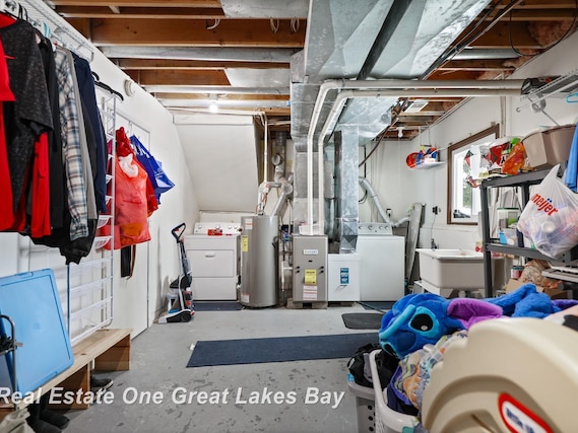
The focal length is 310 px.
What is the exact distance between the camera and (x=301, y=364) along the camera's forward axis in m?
2.30

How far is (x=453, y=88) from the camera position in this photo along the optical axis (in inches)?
98.6

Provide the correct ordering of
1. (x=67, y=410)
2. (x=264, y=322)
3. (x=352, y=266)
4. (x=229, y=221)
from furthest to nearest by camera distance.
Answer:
1. (x=229, y=221)
2. (x=352, y=266)
3. (x=264, y=322)
4. (x=67, y=410)

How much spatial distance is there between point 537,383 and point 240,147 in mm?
4312

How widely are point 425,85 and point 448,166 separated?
1942 millimetres

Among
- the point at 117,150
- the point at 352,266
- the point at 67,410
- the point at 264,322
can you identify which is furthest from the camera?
the point at 352,266

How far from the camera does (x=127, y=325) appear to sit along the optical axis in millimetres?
2677

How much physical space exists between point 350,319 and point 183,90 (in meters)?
3.04

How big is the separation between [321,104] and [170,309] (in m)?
2.66

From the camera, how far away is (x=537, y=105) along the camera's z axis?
2.26 m

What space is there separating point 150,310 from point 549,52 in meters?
4.15

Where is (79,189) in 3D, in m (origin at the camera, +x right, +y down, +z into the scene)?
(-0.87, -0.11, 1.30)

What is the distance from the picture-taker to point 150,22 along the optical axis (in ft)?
7.87

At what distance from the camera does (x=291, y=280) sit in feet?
14.0

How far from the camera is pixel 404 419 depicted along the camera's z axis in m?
0.72

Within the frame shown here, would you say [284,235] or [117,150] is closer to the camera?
[117,150]

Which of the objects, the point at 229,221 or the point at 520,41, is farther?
the point at 229,221

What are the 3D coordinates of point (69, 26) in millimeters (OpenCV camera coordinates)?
(-1267, -1098, 1815)

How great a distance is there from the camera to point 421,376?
28.5 inches

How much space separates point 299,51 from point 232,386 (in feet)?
8.33

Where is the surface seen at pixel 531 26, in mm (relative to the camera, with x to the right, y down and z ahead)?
(1854, -1450, 2355)

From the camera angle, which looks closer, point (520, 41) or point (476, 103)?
point (520, 41)

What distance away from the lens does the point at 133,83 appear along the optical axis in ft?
9.12
